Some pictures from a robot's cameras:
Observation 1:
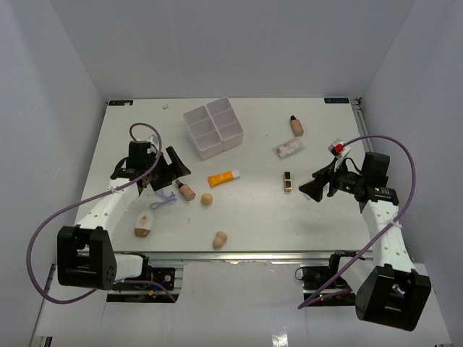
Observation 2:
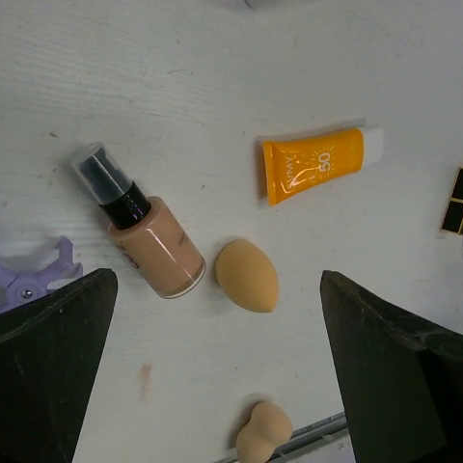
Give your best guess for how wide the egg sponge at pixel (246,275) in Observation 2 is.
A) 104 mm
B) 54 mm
B
